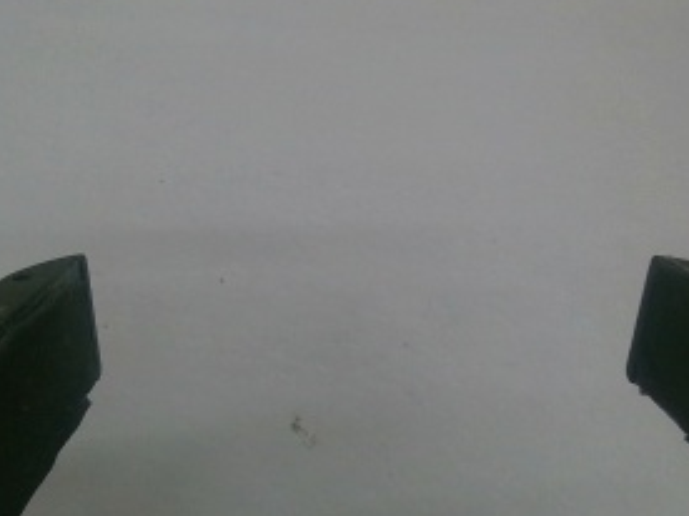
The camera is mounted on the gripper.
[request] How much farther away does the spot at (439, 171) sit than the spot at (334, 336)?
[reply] 5.5 centimetres
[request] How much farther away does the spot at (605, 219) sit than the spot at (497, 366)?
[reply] 5.2 centimetres
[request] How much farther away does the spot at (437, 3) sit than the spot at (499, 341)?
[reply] 13.4 centimetres
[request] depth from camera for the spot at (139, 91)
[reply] 19.1 centimetres
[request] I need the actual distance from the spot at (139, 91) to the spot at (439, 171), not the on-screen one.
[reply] 11.2 centimetres
